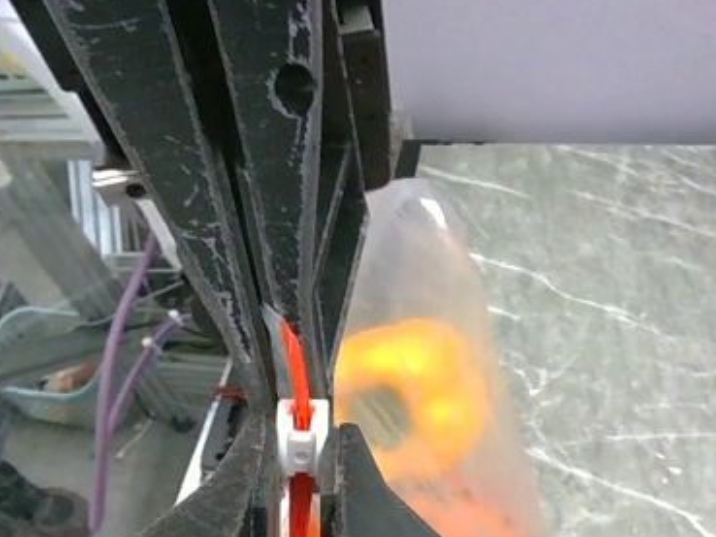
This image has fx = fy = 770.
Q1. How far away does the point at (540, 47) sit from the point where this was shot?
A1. 67 cm.

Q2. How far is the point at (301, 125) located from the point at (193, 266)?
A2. 3 cm.

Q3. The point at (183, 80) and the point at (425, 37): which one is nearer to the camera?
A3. The point at (183, 80).

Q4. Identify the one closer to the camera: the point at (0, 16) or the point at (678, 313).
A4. The point at (0, 16).

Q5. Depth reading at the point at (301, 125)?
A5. 15 cm.

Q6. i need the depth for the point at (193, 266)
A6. 15 cm.

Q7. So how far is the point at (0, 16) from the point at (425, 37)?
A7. 36 cm.

